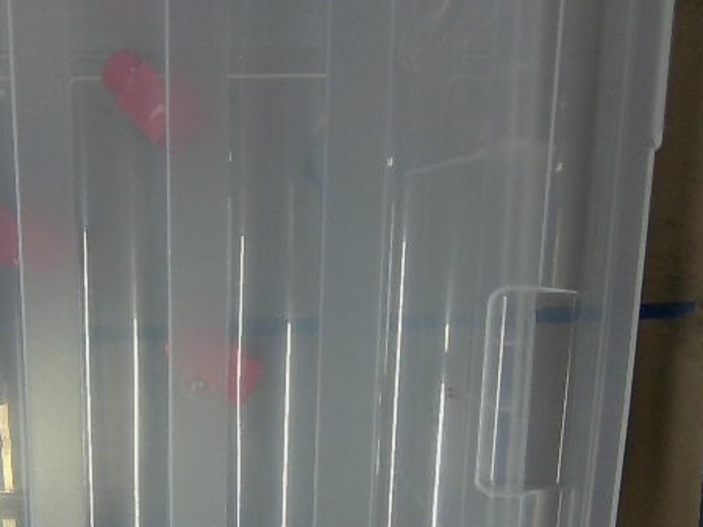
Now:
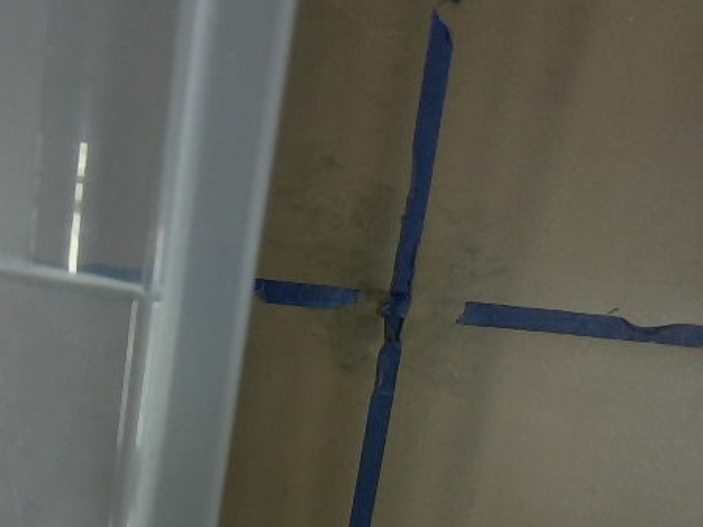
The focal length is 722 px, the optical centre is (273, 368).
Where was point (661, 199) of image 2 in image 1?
out of view
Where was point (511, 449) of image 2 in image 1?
out of view
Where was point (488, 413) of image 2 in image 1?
out of view
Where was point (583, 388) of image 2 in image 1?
out of view
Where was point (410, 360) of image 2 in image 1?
out of view
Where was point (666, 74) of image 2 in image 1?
out of view
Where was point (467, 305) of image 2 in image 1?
out of view
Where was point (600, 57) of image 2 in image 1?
out of view
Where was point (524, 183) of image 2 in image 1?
out of view
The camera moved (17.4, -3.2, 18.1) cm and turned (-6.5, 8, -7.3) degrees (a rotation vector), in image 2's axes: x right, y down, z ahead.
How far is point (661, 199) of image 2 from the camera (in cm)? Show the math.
In image 1: out of view, so can't triangulate
Depth by eye ~ 30.7 cm
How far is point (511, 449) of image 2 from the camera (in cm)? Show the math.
In image 1: out of view, so can't triangulate
Depth by eye ~ 33.5 cm
